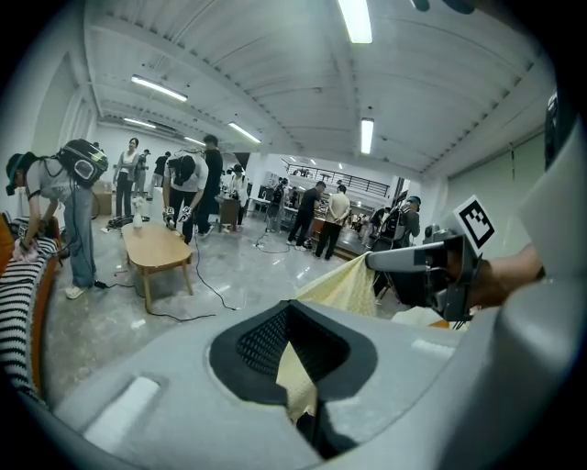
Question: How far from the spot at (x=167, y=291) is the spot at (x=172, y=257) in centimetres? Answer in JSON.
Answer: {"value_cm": 47.9}

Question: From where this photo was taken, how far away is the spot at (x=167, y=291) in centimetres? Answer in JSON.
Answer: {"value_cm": 99.9}

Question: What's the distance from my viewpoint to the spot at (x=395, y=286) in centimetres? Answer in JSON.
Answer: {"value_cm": 16.6}

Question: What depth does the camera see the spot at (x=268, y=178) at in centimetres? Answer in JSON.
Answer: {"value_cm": 540.0}

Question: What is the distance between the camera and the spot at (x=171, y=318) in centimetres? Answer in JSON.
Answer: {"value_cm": 79.0}

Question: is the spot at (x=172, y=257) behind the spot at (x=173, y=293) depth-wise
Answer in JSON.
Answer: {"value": false}

